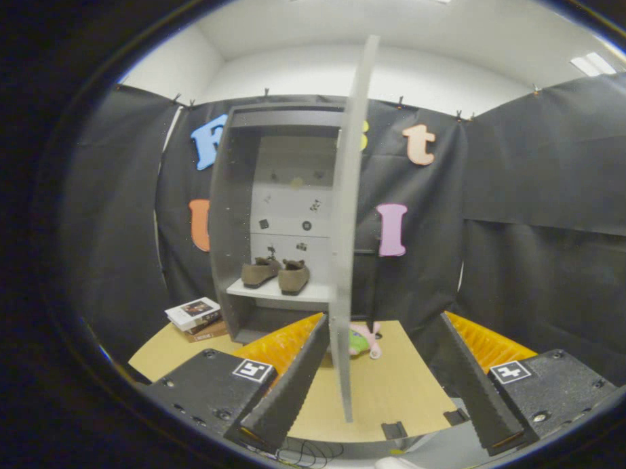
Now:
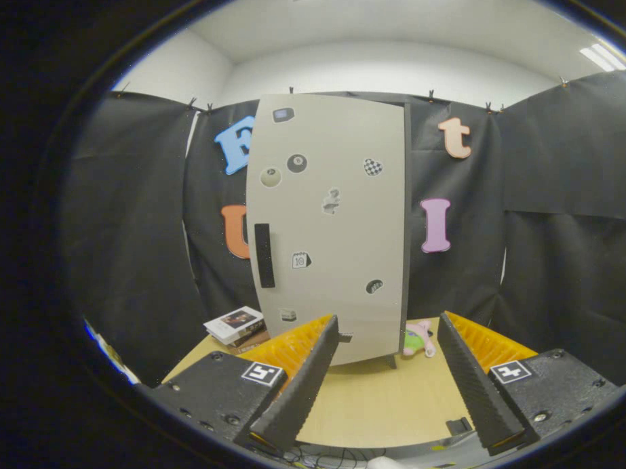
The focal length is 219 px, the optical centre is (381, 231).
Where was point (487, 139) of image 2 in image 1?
[452, 147]
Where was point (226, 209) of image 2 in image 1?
[194, 202]
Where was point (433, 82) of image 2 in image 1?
[405, 88]
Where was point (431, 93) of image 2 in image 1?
[400, 99]
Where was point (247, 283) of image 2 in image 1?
[207, 275]
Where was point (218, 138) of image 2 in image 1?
[194, 134]
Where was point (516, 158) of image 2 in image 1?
[480, 167]
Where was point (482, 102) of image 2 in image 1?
[453, 110]
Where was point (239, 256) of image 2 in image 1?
[202, 248]
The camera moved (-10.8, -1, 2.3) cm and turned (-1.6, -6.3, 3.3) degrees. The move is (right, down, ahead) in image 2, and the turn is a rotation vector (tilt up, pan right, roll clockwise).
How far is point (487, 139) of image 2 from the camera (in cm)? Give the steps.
Match in image 1: (452, 147)
Lens distortion: too large to triangulate
Estimated depth ≈ 103.7 cm
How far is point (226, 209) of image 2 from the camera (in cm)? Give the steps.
Match in image 1: (194, 202)
Lens distortion: too large to triangulate
Estimated depth ≈ 92.4 cm
